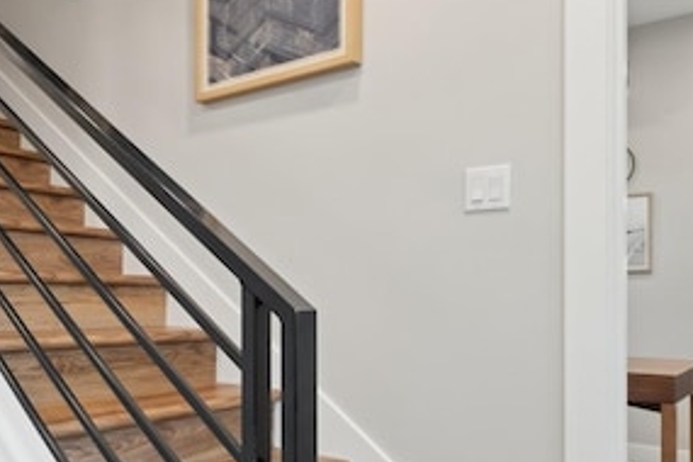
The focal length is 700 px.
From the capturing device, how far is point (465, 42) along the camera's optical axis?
1843 mm

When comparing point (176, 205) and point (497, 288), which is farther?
point (497, 288)

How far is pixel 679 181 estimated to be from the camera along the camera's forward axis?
15.2ft

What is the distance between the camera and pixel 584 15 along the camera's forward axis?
66.3 inches

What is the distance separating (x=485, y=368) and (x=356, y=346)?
338 millimetres

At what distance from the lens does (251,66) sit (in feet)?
7.00

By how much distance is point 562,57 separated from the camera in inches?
67.3

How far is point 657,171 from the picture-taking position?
4700 millimetres

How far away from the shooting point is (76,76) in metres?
2.66

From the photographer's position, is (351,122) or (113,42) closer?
(351,122)

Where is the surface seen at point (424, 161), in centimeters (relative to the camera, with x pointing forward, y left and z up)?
(186, -17, 16)

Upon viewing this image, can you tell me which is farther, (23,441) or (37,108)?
(37,108)

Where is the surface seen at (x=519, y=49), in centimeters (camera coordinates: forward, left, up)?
(177, -36, 40)

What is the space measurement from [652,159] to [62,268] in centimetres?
371

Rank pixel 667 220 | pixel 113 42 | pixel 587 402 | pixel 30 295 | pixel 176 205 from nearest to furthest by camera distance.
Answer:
pixel 176 205 → pixel 587 402 → pixel 30 295 → pixel 113 42 → pixel 667 220

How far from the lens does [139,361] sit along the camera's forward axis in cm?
191

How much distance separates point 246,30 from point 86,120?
1.07m

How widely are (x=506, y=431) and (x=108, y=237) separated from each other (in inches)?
58.6

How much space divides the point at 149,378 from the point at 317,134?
0.83m

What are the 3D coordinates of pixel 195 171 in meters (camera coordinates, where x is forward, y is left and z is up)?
(2.26, 0.49, 0.19)

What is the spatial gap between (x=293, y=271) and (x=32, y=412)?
0.95 meters

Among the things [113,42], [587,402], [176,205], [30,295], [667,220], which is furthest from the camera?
[667,220]

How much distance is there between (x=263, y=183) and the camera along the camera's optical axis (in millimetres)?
2110
